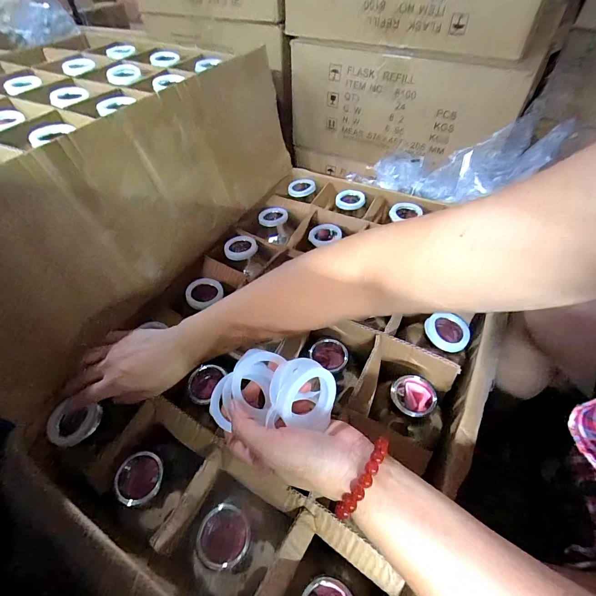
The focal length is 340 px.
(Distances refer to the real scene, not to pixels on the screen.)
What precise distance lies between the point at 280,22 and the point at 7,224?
0.680 m

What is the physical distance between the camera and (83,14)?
6.722ft

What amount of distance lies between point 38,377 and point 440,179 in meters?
0.698

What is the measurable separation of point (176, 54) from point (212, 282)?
1.687ft

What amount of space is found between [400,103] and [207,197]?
16.14 inches

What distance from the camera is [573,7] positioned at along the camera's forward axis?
1173 mm

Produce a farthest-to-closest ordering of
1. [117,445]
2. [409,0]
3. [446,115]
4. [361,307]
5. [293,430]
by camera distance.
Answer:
[446,115], [409,0], [117,445], [361,307], [293,430]

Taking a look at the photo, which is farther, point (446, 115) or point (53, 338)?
point (446, 115)

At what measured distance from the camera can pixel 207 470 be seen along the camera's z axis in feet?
1.193

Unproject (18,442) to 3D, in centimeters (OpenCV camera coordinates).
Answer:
(-30.8, 15.9, 37.6)

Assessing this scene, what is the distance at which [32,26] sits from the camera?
1123 millimetres

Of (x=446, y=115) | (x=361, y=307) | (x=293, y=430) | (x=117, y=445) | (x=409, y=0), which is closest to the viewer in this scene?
(x=293, y=430)

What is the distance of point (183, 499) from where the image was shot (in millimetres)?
348

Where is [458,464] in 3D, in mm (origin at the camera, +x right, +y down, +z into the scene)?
(173, 179, 367)

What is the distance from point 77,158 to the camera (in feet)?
1.369

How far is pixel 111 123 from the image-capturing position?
0.443 meters

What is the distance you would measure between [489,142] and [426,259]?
1.566 ft

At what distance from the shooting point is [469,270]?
0.820 feet

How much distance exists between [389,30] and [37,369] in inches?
29.73

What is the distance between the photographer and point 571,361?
47.9 centimetres

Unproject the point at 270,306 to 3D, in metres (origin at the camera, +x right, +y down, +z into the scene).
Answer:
(-0.027, 0.009, 0.341)

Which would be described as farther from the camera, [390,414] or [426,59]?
[426,59]
